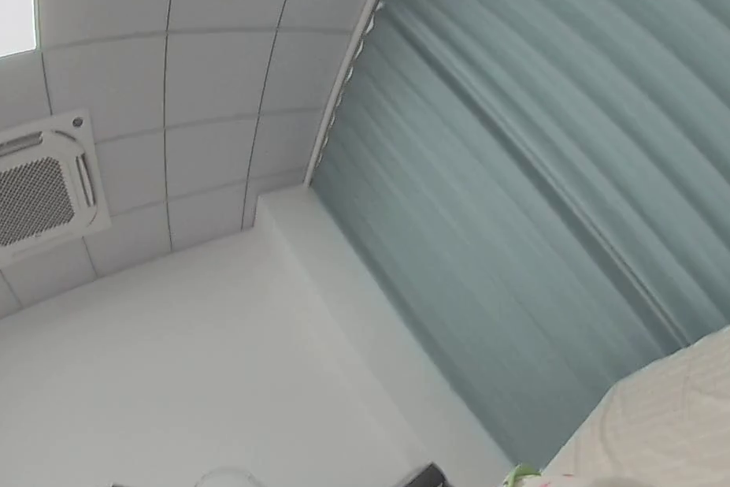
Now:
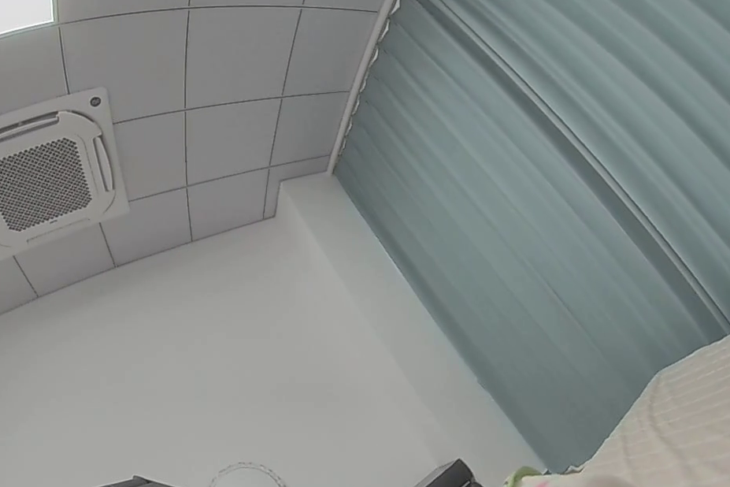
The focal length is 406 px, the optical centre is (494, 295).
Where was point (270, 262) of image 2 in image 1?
[249, 274]
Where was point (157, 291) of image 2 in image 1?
[139, 303]
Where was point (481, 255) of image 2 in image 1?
[452, 270]
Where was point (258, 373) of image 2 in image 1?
[238, 382]
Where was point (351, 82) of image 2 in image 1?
[327, 98]
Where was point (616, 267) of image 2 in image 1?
[577, 284]
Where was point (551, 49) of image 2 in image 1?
[516, 75]
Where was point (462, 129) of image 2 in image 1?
[433, 149]
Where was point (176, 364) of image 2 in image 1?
[158, 374]
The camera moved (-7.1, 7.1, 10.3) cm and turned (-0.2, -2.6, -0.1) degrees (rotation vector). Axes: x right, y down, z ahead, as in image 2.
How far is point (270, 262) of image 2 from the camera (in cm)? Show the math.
In image 1: (249, 274)
Lens distortion: too large to triangulate
Depth by eye ≈ 289.1 cm
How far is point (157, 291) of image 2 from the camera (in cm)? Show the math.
In image 1: (139, 303)
Lens distortion: too large to triangulate
Depth by eye ≈ 234.5 cm
